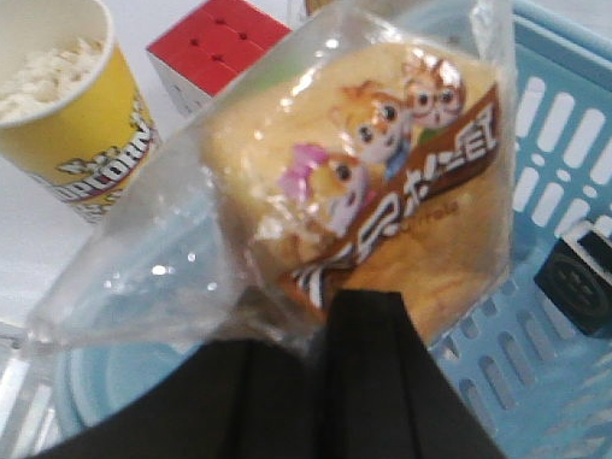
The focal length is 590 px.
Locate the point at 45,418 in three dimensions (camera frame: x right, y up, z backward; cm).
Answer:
(-19.2, -13.9, -45.3)

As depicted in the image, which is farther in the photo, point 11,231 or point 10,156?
point 11,231

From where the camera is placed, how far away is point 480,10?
0.130 meters

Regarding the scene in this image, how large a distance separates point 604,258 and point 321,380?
321mm

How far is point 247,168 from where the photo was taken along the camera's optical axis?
108 mm

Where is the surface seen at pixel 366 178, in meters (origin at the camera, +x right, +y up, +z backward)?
(0.012, 0.010, -0.113)

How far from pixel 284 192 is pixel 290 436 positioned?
4.4cm

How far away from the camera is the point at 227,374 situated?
0.287ft

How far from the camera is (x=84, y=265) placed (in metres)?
0.114

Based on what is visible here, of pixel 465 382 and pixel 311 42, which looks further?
pixel 465 382

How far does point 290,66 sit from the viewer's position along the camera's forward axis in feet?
0.400

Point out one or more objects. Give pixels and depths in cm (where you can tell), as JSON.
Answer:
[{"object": "tissue", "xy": [589, 282], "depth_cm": 36.6}, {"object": "red cube", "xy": [217, 45], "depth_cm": 47.5}, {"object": "yellow popcorn cup", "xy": [41, 106]}, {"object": "basket", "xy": [611, 140], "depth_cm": 33.0}, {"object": "bread", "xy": [347, 177], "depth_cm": 11.0}]

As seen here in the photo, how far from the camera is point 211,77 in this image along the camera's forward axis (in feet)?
1.510

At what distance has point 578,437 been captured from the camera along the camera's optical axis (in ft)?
0.934

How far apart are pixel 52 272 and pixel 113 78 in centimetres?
20.3

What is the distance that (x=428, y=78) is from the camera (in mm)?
120

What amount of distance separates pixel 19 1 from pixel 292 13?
25.7 centimetres

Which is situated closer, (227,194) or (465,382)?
(227,194)
